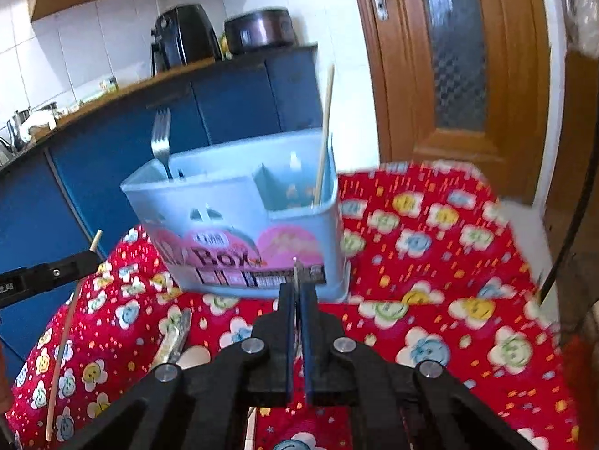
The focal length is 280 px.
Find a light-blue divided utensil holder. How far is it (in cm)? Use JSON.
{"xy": [229, 225], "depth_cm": 20.8}
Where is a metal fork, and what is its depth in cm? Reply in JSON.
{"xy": [162, 120], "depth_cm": 25.2}
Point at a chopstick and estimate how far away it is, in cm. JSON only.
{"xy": [66, 328], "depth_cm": 25.6}
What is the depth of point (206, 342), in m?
0.224
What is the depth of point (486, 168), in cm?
110.8
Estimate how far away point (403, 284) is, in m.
0.244
